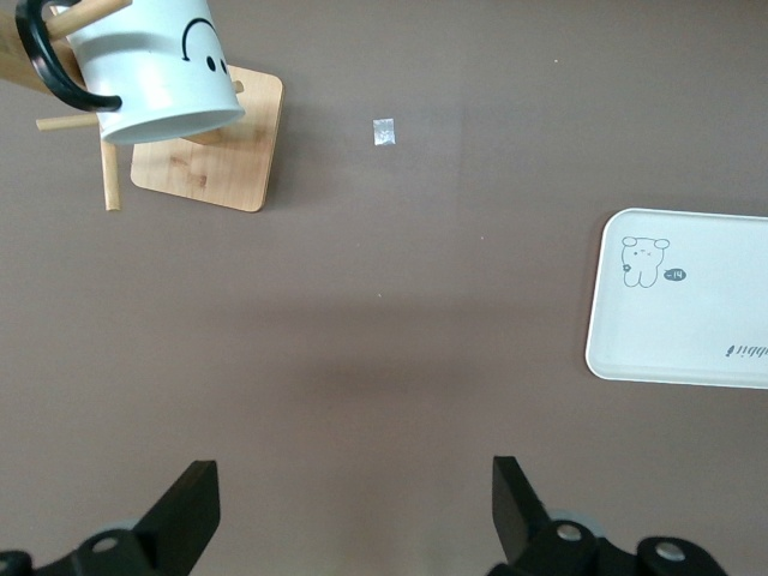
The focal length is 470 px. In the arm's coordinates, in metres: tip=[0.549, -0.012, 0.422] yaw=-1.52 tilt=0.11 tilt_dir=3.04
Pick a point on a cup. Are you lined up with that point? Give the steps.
Cup: pixel (150, 59)
Going straight down, the gripper lands at: (385, 275)
Gap right in the image ≈ -0.130 m
Gap up in the image ≈ 0.178 m
Image right, in the arm's axes = (cos(yaw), sin(yaw)) = (cos(-1.52), sin(-1.52)) = (0.051, -0.999)
Image up, in the arm's axes = (-sin(yaw), cos(yaw)) = (0.999, 0.051)
Move = gap right × image right + gap up × image up = -0.130 × (0.051, -0.999) + 0.178 × (0.999, 0.051) = (0.171, 0.139) m
New position = tip + move = (0.549, -0.012) + (0.171, 0.139) = (0.720, 0.127) m
Length of the move = √(0.171² + 0.139²) = 0.220 m
Lined up (within 0.02 m)? 0.220 ≥ 0.02, so no
